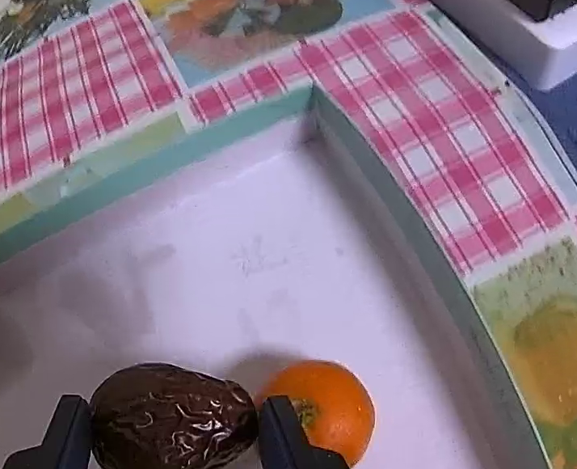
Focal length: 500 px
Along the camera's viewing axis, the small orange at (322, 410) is 12.5 cm out.
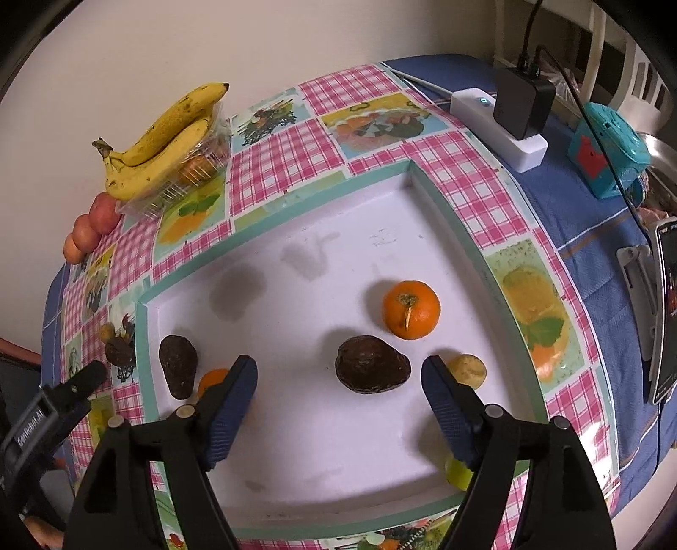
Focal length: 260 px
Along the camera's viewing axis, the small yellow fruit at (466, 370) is 13.0 cm out.
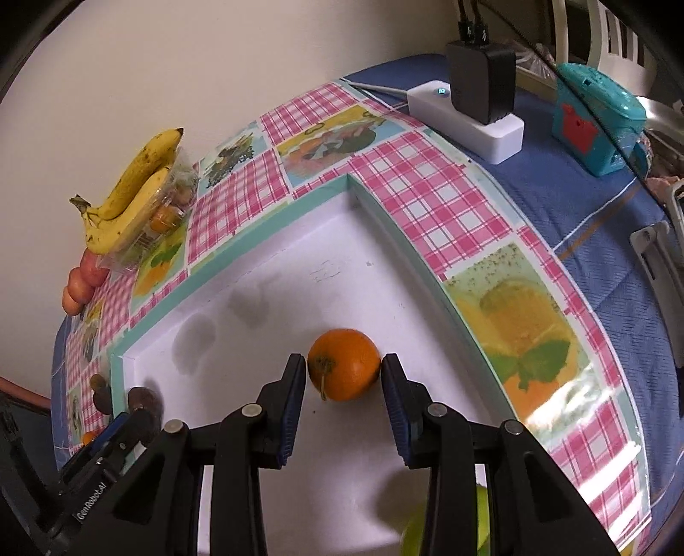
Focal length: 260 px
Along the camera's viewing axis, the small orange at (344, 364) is 10.6 cm out.
